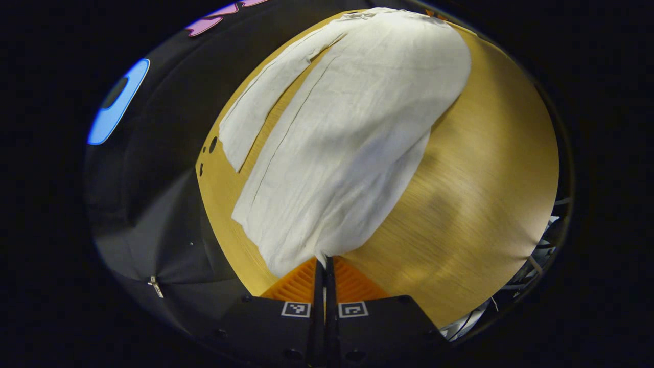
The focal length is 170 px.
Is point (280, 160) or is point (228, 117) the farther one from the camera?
point (228, 117)

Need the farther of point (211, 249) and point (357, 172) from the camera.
point (211, 249)

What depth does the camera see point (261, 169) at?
8.8 in

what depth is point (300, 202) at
6.6 in

